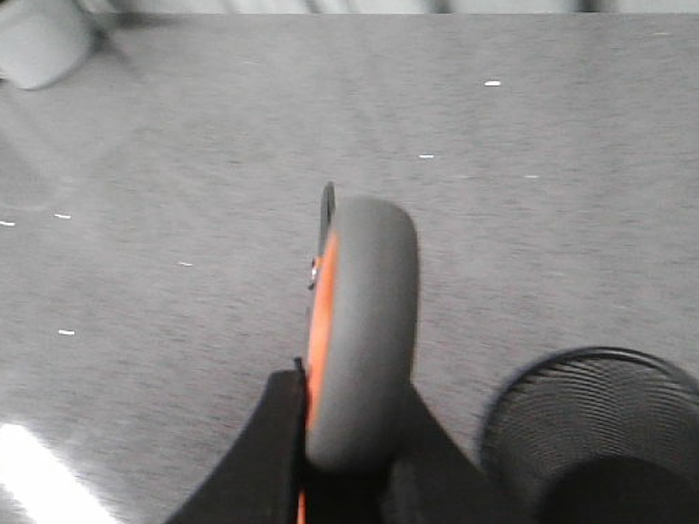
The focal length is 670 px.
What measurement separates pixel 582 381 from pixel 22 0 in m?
0.936

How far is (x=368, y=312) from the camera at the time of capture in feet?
0.250

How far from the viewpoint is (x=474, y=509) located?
0.073 metres

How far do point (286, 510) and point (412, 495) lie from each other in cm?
1.4

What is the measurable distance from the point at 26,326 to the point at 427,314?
37.9 centimetres

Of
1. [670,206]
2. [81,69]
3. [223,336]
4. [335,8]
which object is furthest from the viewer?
[81,69]

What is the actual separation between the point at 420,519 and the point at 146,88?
0.873 m

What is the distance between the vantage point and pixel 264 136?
0.670 meters

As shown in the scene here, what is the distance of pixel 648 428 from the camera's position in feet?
0.993

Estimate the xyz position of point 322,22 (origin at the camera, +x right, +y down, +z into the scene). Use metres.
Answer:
(-0.032, -0.283, 0.789)

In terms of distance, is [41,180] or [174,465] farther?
[41,180]

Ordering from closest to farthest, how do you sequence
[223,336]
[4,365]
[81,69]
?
1. [223,336]
2. [4,365]
3. [81,69]

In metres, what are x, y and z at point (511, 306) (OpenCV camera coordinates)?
(0.100, 0.027, 0.422)

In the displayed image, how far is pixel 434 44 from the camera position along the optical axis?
65.9 centimetres

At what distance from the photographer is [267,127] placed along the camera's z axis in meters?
0.680

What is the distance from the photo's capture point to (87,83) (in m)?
0.963

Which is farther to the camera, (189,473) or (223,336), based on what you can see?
(223,336)

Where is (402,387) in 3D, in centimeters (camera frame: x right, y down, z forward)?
(0.6, 1.5, 8.1)

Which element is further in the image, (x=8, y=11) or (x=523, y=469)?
(x=8, y=11)

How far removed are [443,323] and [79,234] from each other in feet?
1.386

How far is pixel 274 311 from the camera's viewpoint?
0.499 m

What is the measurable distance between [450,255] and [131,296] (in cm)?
28.2

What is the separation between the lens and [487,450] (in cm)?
26.7
